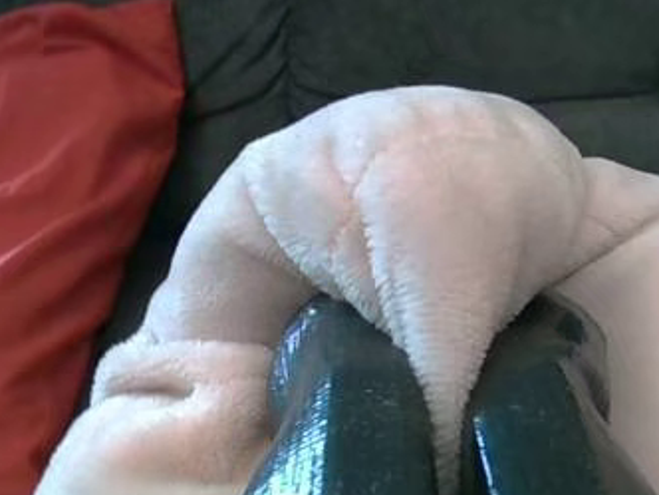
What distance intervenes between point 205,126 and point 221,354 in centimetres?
77.7

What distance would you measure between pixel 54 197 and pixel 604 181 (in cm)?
68.0

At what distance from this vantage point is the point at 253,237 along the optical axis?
101 mm

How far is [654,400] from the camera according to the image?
3.94 inches

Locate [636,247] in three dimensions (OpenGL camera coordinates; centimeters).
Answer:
(4.4, 0.0, -11.2)

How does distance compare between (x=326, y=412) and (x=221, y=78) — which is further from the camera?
(x=221, y=78)

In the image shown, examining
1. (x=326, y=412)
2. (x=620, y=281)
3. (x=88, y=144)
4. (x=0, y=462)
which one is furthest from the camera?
(x=88, y=144)

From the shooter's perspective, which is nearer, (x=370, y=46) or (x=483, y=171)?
(x=483, y=171)

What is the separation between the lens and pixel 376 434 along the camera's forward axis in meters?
0.062

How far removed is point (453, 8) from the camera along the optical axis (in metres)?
0.752

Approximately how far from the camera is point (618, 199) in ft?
0.367

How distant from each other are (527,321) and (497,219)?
11 mm

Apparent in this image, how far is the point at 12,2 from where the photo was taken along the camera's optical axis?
90.2cm

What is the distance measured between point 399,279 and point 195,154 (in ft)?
2.642

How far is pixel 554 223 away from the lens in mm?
95

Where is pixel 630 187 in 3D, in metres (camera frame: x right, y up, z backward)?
(0.044, 0.009, -0.114)

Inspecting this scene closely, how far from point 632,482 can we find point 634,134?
2.316ft

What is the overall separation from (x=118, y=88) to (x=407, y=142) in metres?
0.769

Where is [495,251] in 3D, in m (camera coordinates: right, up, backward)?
(0.017, 0.000, -0.080)

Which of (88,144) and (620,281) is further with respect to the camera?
(88,144)

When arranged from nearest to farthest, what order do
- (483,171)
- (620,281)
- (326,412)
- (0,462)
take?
1. (326,412)
2. (483,171)
3. (620,281)
4. (0,462)

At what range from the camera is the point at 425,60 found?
0.770m

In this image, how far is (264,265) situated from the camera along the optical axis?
10.0 cm
